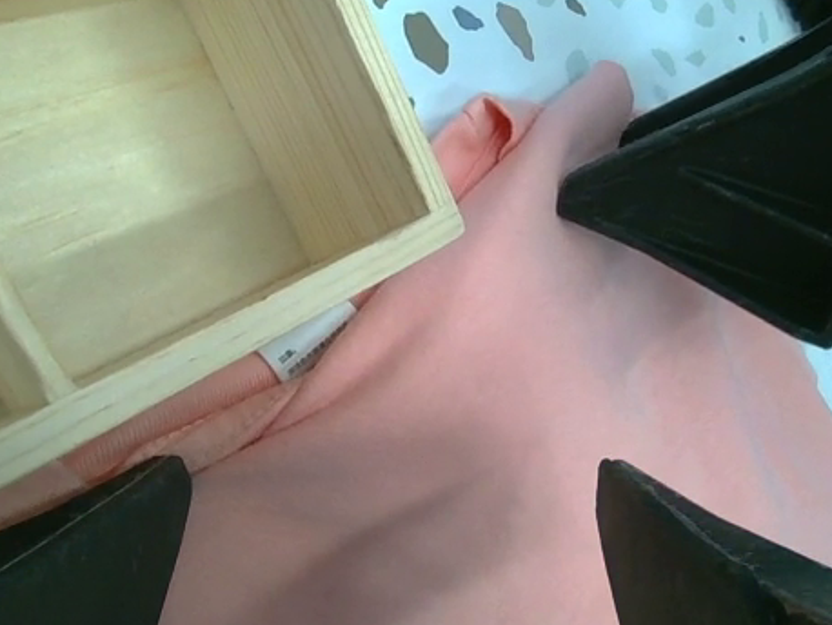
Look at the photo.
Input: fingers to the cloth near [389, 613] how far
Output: 1.3 in in a straight line.
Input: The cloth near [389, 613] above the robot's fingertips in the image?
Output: No.
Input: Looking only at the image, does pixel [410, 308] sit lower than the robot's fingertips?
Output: No.
